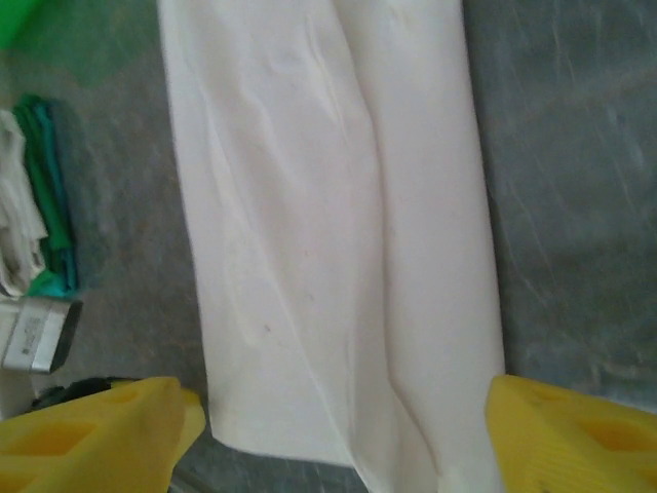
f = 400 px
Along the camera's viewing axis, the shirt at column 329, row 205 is 19.5 centimeters out.
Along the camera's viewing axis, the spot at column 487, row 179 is 15.3 centimeters out.
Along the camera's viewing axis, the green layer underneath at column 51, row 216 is 45.0 centimeters out.
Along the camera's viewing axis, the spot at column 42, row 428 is 6.9 centimeters out.
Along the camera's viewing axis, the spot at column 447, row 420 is 16.4 centimeters out.
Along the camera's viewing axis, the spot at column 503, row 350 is 15.5 centimeters out.
